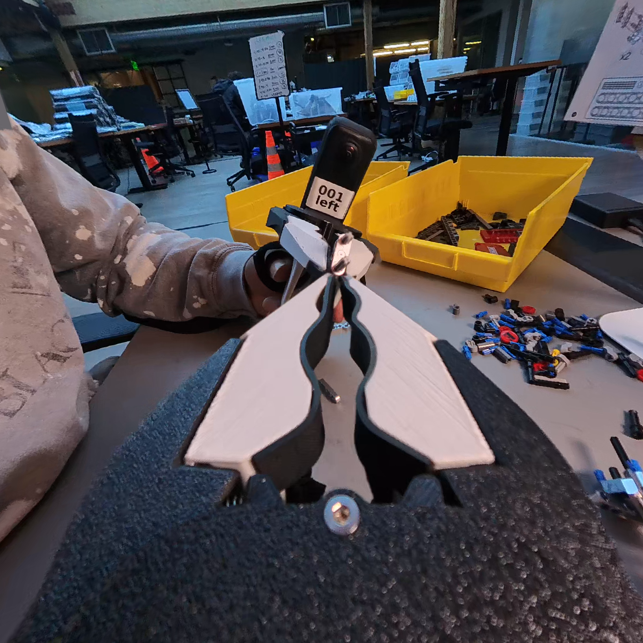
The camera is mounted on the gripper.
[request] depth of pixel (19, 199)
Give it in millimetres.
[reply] Approx. 288 mm.
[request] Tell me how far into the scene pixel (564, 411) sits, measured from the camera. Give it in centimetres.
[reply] Approx. 23.5 cm.
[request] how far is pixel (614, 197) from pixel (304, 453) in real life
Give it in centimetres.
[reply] Approx. 71.0 cm.
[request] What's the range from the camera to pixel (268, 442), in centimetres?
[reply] Approx. 6.9 cm.
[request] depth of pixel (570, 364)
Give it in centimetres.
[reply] Approx. 27.0 cm.
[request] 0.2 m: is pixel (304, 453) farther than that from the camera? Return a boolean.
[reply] False
